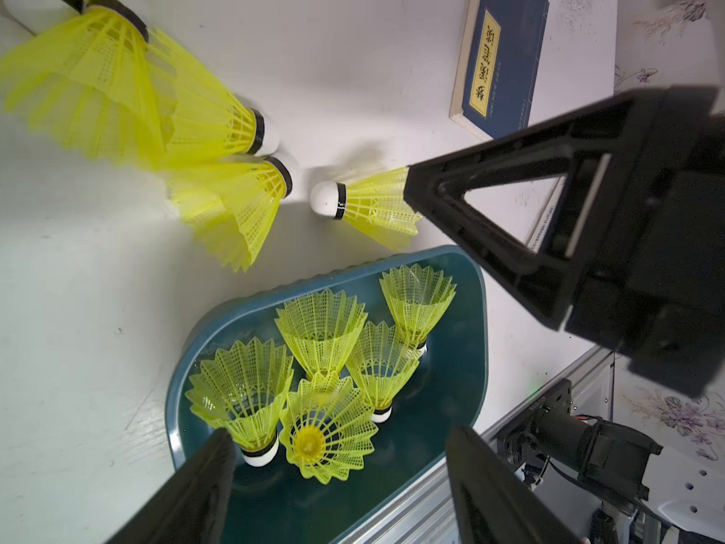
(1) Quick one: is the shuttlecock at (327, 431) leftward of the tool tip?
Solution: yep
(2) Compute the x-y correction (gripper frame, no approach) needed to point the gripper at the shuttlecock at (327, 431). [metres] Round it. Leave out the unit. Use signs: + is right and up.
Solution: -0.01, -0.11
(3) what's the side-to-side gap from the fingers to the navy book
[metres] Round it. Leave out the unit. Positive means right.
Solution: +0.17
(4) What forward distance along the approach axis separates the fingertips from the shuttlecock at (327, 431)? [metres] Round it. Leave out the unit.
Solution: 0.08
